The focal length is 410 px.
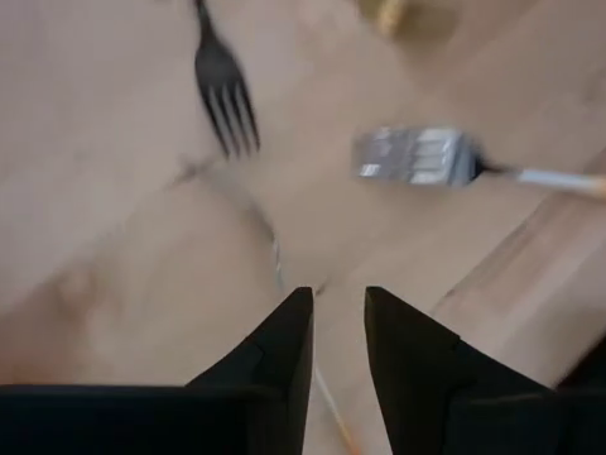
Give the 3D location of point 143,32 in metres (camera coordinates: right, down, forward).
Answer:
(-0.078, -0.095, 0.198)

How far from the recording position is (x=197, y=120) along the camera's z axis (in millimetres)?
204

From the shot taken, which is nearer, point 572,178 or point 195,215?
point 195,215

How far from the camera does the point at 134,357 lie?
200 mm

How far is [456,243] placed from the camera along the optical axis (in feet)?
0.774

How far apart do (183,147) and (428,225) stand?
0.139 metres

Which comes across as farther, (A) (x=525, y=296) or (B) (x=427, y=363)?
(A) (x=525, y=296)

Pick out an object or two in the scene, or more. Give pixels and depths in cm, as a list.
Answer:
- thin orange-handled utensil (275,258): 21.4 cm
- orange-handled fork (422,154): 20.7 cm
- dark fork (222,87): 20.6 cm

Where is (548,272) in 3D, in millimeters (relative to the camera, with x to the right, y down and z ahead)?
(150, 27, 250)

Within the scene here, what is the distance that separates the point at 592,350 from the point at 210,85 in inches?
10.93

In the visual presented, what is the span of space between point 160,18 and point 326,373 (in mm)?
200

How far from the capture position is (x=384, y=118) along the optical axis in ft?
0.740

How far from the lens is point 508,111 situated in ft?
0.794

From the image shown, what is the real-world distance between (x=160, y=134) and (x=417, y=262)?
152 mm

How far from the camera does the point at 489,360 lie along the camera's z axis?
6.6 centimetres

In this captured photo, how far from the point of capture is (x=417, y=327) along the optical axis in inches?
3.10

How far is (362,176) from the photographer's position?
22.2 centimetres
